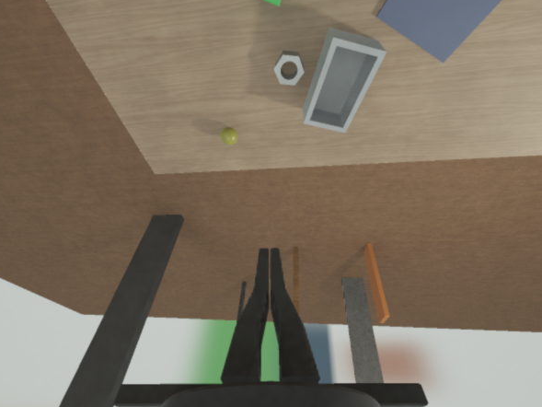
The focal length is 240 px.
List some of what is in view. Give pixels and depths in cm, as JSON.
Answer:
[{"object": "ball", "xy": [228, 135], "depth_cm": 35.3}, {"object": "tray", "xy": [341, 79], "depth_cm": 30.7}, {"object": "nut", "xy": [294, 75], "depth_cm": 30.0}]

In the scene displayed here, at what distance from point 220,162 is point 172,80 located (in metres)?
0.144

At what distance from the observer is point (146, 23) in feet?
0.907

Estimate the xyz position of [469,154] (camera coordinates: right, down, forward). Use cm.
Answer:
(31.5, -7.7, 38.2)

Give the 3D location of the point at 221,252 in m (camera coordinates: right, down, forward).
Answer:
(-0.534, 0.527, 2.487)

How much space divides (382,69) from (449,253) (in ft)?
8.392

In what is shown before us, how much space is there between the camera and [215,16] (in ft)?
0.880

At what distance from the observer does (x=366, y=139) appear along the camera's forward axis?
37.2cm

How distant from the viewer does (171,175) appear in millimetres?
1695

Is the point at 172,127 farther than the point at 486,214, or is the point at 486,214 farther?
the point at 486,214

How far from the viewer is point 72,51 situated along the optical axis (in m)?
1.131

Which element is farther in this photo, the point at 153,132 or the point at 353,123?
the point at 153,132

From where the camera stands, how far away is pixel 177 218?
6.554 ft

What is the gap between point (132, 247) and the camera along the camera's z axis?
251.4 centimetres

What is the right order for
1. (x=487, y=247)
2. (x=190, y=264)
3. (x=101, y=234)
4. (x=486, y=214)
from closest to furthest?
1. (x=486, y=214)
2. (x=487, y=247)
3. (x=101, y=234)
4. (x=190, y=264)

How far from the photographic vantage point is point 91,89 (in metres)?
1.264

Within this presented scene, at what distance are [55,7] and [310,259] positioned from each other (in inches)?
96.03

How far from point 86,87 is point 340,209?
5.813ft
